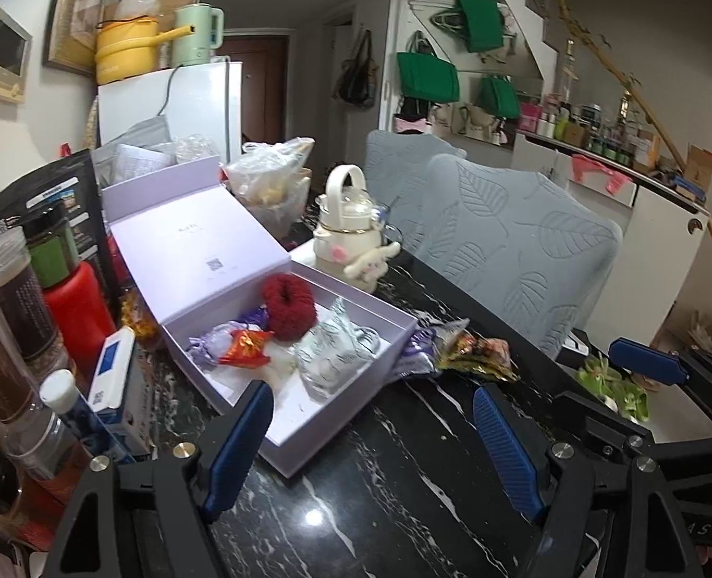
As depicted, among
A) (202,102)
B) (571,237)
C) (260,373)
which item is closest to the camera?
(260,373)

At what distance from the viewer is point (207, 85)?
0.817 meters

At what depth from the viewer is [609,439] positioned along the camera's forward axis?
8.7 centimetres

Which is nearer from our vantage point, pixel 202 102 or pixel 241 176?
pixel 241 176

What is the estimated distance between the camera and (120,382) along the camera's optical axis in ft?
0.757

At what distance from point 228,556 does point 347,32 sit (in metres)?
3.303

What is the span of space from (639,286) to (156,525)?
5.913 feet

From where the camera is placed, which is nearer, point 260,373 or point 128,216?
point 260,373

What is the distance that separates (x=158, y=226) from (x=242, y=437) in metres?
0.448

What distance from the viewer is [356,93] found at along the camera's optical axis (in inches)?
79.04

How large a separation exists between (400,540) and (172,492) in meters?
0.233

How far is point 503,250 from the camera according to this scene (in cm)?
55.9

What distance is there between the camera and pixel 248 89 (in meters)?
3.134

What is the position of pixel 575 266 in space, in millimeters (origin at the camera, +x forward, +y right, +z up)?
(439, 361, 41)

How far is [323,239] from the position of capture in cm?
42.0

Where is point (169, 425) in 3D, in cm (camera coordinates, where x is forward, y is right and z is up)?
(28.0, -20.4, -14.5)

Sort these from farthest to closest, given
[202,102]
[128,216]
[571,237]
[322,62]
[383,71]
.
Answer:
[322,62] → [383,71] → [202,102] → [571,237] → [128,216]

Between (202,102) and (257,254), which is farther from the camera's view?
(202,102)

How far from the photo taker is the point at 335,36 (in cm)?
240.6

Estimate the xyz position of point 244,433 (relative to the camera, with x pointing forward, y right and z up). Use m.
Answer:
(0.086, -0.034, -0.043)

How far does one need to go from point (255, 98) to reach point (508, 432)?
4129 millimetres

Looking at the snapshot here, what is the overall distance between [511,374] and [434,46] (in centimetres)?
231.5

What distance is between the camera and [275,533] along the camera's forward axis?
0.203m
